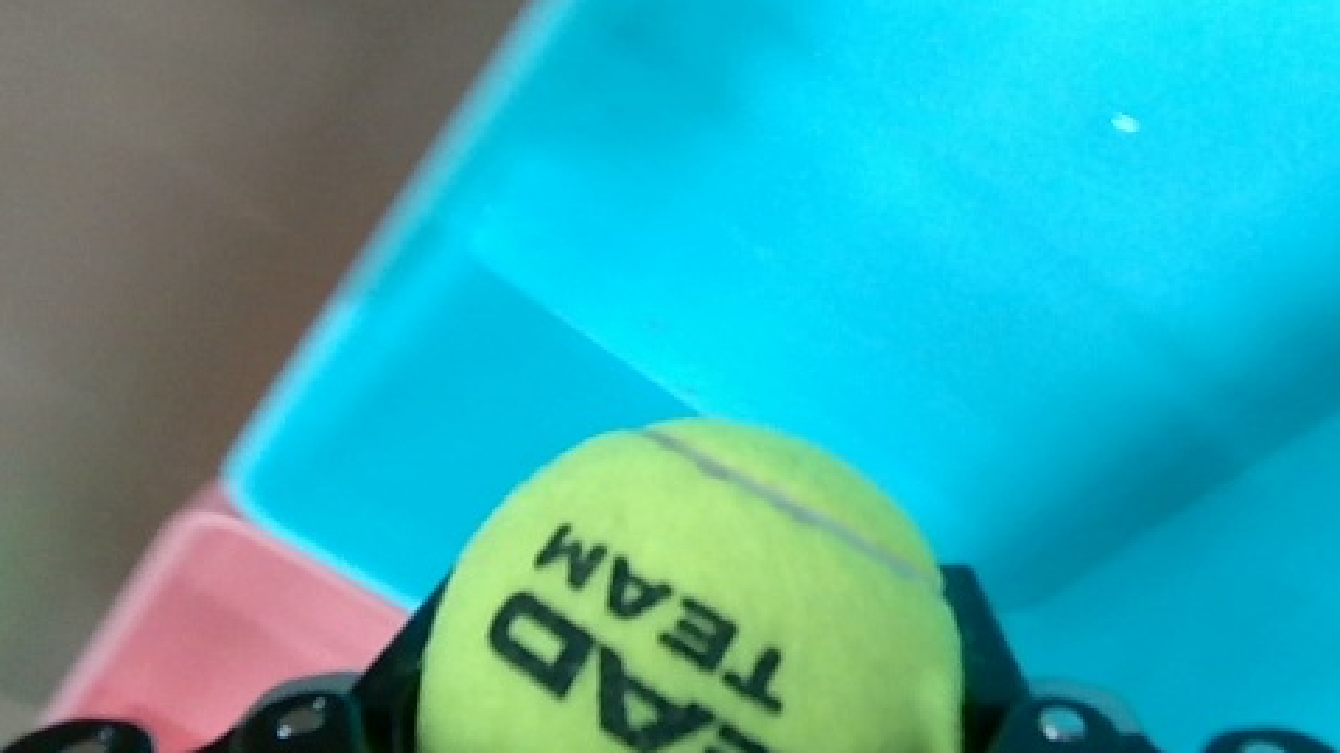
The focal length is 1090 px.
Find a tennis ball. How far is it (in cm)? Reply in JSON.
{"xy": [689, 684], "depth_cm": 11.1}
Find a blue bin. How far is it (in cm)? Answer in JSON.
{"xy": [1095, 88], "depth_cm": 26.7}
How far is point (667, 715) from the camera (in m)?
0.110
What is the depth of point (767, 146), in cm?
28.6
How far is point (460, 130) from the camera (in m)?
0.293
